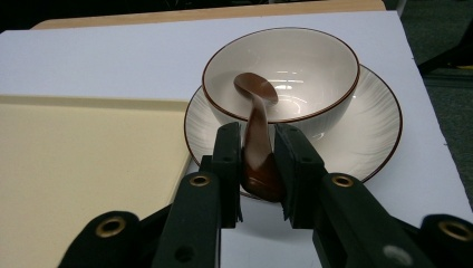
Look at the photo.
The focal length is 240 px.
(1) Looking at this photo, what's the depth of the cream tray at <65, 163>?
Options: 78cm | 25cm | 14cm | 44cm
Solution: 25cm
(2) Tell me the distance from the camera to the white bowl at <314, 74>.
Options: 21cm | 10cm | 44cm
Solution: 21cm
